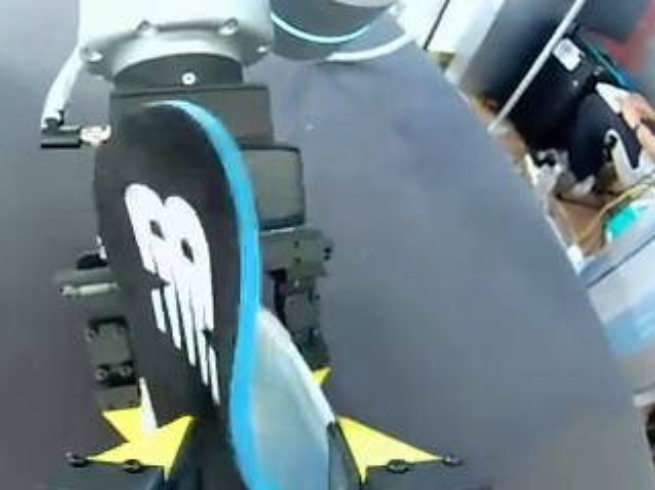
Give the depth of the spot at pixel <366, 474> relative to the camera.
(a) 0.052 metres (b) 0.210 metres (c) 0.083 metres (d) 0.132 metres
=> (c)
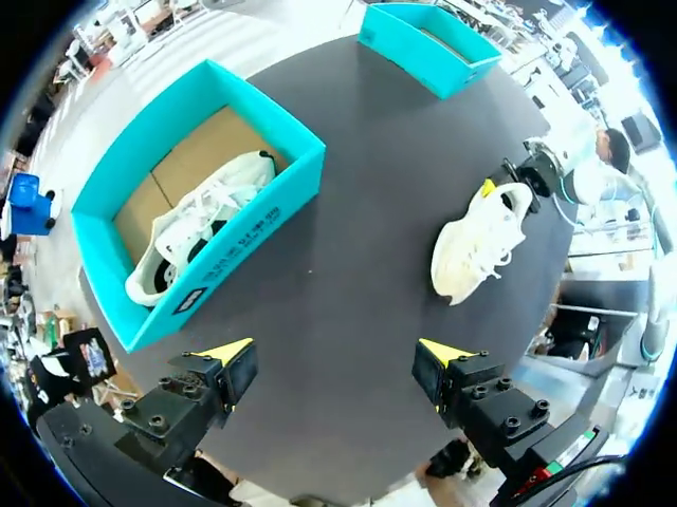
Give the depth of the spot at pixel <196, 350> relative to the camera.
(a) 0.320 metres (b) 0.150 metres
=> (a)
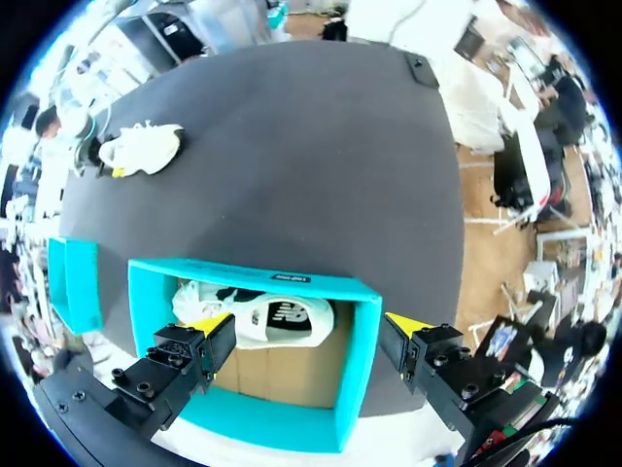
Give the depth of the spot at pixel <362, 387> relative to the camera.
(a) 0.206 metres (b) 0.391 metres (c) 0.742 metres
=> (a)
